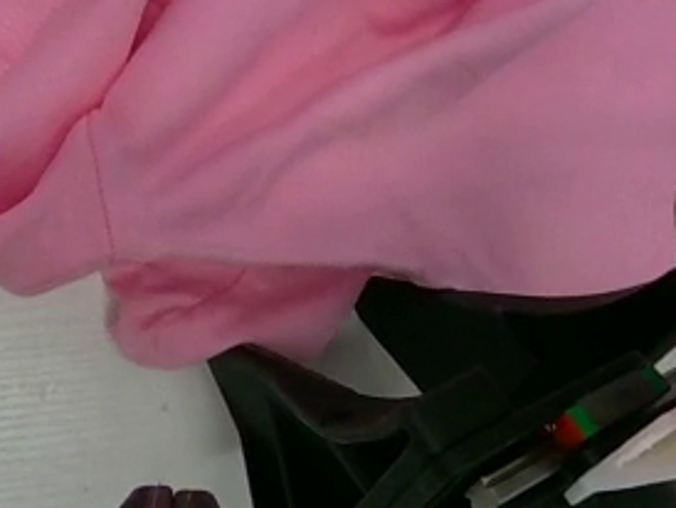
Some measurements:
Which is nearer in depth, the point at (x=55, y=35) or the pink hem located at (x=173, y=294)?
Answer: The nearer one is the point at (x=55, y=35).
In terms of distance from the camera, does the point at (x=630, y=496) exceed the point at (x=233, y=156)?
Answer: Nope
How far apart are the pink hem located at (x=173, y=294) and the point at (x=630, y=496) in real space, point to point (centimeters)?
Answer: ~14.0 cm
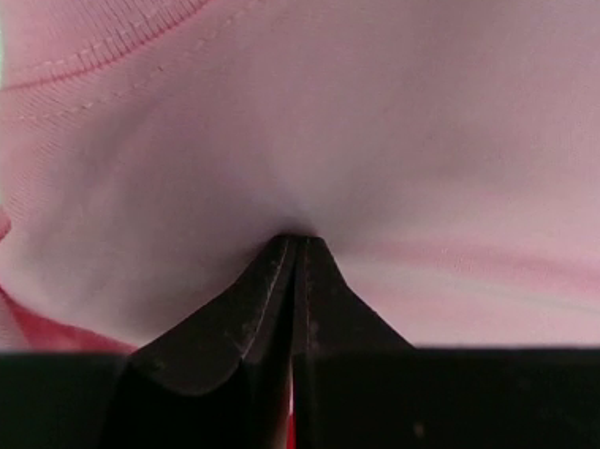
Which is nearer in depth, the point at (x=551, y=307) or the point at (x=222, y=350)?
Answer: The nearer one is the point at (x=222, y=350).
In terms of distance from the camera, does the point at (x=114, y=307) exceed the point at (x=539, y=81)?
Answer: Yep
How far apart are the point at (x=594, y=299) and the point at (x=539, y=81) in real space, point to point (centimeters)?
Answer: ~8.4 cm
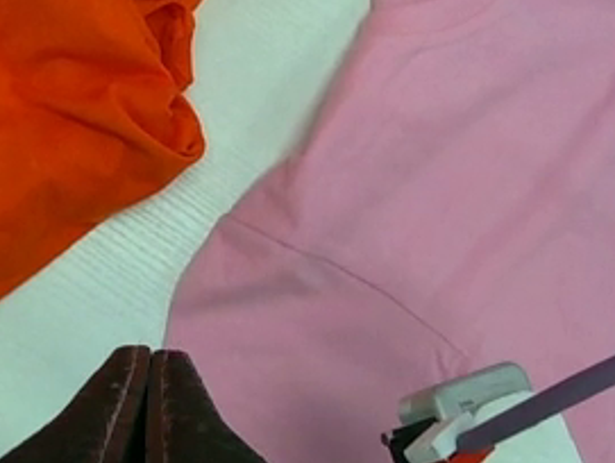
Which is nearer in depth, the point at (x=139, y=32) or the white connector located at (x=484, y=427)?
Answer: The nearer one is the white connector located at (x=484, y=427).
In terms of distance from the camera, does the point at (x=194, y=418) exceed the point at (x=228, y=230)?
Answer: Nope
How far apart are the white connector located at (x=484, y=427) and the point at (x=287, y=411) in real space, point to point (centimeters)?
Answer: ~17.5 cm
